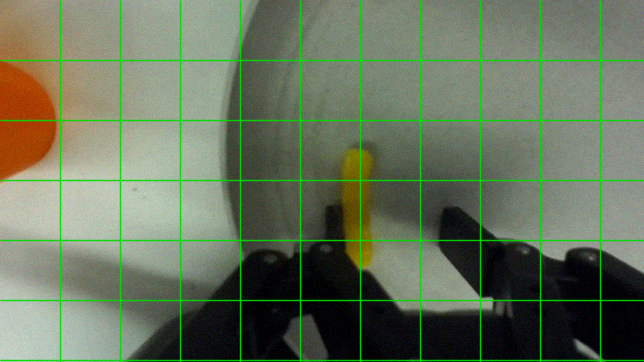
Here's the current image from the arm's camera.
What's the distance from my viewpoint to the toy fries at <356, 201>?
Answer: 16.0cm
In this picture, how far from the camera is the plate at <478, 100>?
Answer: 15.9cm
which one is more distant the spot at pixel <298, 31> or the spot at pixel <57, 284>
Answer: the spot at pixel <57, 284>
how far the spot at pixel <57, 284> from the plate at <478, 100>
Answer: 21.3cm
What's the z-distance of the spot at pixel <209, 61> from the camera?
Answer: 16.3cm
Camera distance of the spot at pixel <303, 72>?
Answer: 15.4cm
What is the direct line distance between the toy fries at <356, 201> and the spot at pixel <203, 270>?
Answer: 8.1cm
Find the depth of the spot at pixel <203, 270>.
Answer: 17.7cm
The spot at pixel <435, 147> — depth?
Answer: 16.2cm
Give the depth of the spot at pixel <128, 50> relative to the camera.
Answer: 16.3cm
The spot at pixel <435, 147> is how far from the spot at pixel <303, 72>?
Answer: 6.6cm
